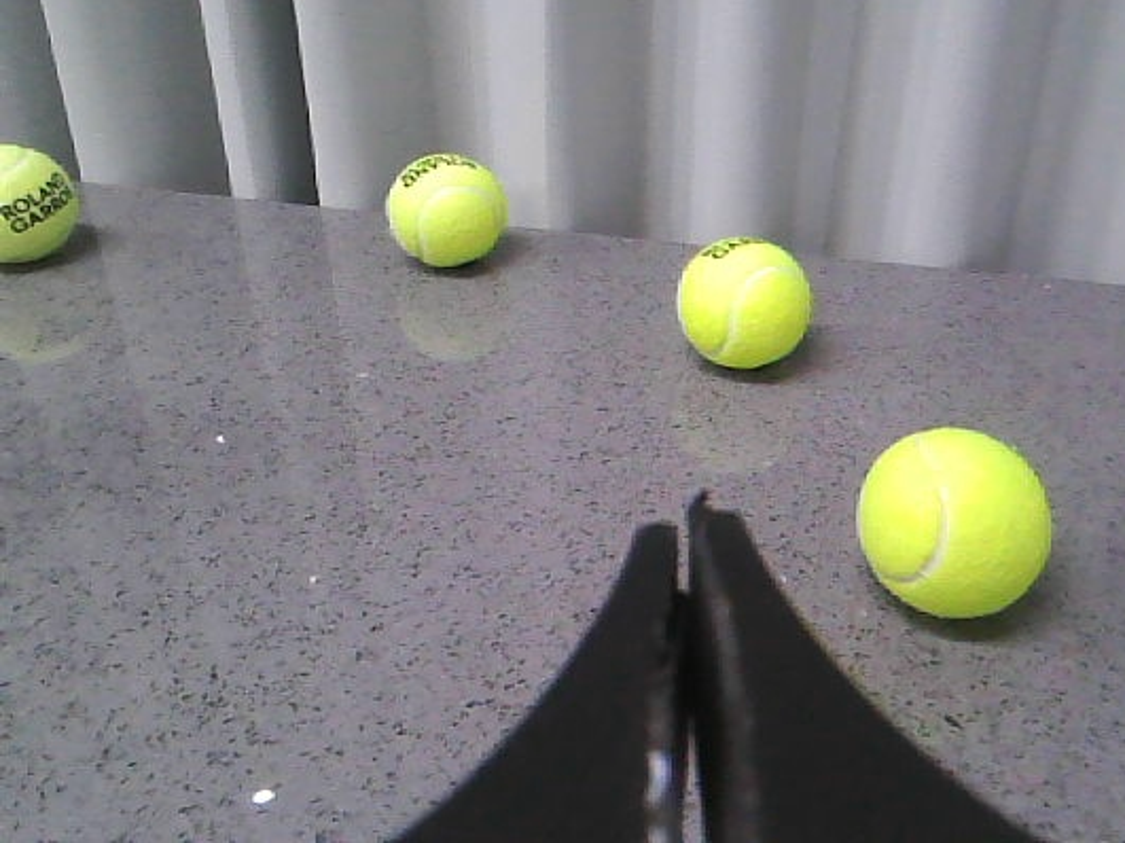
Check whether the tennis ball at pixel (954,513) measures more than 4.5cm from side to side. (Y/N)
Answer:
Y
